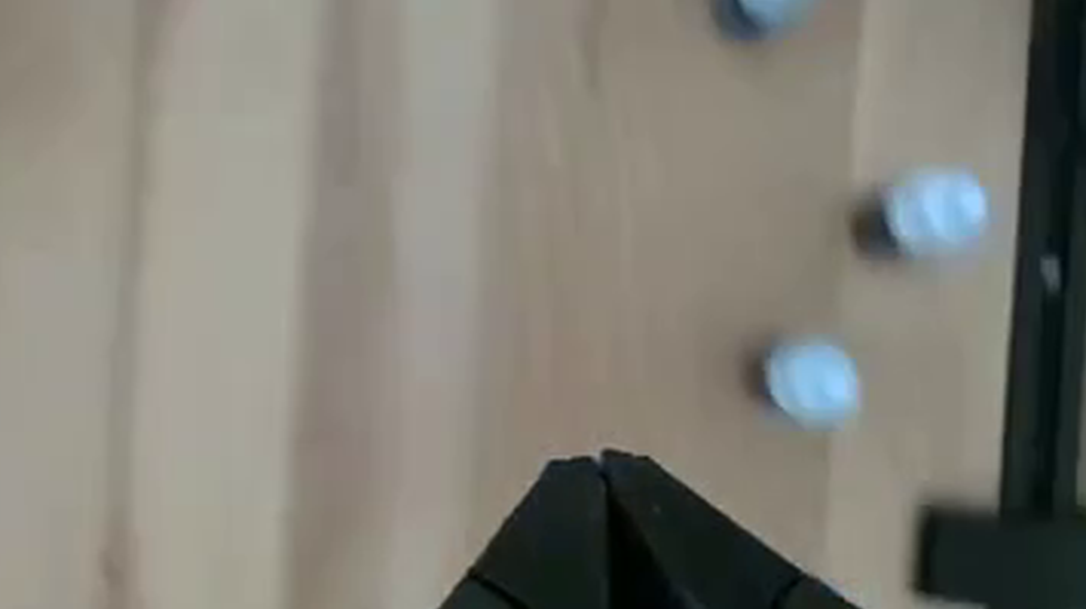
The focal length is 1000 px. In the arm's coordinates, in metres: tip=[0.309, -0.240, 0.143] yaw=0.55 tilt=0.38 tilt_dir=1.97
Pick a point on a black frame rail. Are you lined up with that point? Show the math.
Black frame rail: at (1041, 206)
Going straight down, the gripper lands at: (507, 399)
Error right in the picture ≈ 0.140 m
Error up in the picture ≈ 0.049 m
Picture right, in the arm's axes = (cos(yaw), sin(yaw)) = (cos(0.55), sin(0.55)) = (0.853, 0.523)
Picture up, in the arm's axes = (-sin(yaw), cos(yaw)) = (-0.523, 0.853)
Move = error right × picture right + error up × picture up = 0.140 × (0.853, 0.523) + 0.049 × (-0.523, 0.853) = (0.094, 0.115) m
Target = tip + move = (0.309, -0.240) + (0.094, 0.115) = (0.403, -0.125) m
Distance to move = √(0.094² + 0.115²) = 0.149 m
Lined up (within 0.02 m)? 0.149 ≥ 0.02, so no
